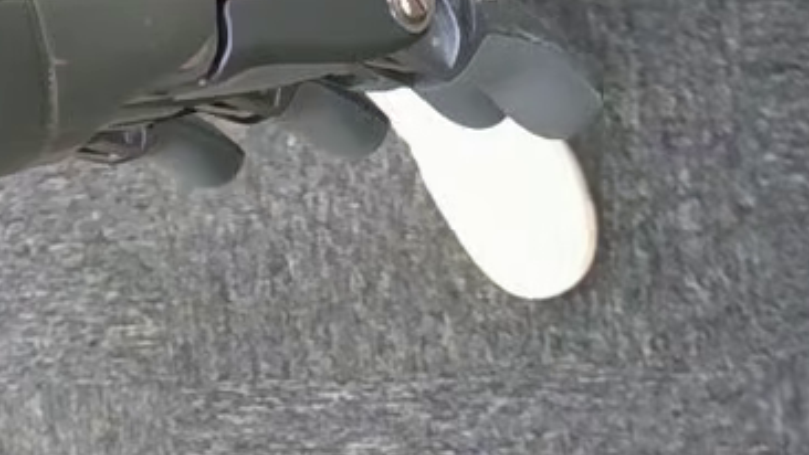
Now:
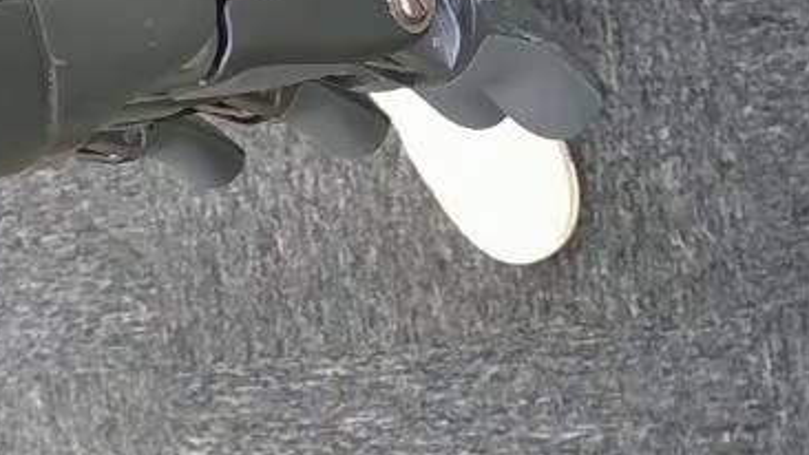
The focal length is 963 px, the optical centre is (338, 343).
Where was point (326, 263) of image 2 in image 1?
[337, 287]
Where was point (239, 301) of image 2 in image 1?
[248, 320]
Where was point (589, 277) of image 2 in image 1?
[602, 314]
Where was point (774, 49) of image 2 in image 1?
[799, 97]
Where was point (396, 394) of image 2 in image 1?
[402, 422]
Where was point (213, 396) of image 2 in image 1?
[216, 414]
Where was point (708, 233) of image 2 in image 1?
[724, 276]
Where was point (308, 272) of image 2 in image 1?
[318, 295]
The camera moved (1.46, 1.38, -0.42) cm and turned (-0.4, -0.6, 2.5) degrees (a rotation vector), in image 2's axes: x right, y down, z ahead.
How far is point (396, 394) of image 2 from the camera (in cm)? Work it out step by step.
Same point in image 1: (402, 422)
Lens distortion: small
With the camera's turn undone = (402, 422) rotated by (0.4, 0.6, -2.5) degrees = (415, 412)
Parallax in x = 415 − 396 = 19 px
Pixels from centre = 415 − 338 = 77 px
Depth = (focal length × move right − pixels from centre × move ahead) / parallax = (963 × 1.46 − 77 × (-0.42)) / 19 = (1405.98 − (-32.34)) / 19 = 1438.32 / 19 = 75.7 cm
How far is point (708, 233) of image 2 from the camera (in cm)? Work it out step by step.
Same point in image 1: (724, 276)
Lens distortion: small
With the camera's turn undone = (724, 276) rotated by (0.4, 0.6, -2.5) degrees = (733, 252)
Parallax in x = 733 − 708 = 25 px
Pixels from centre = 733 − 338 = 395 px
Depth = (focal length × move right − pixels from centre × move ahead) / parallax = (963 × 1.46 − 395 × (-0.42)) / 25 = (1405.98 − (-165.9)) / 25 = 1571.88 / 25 = 62.9 cm
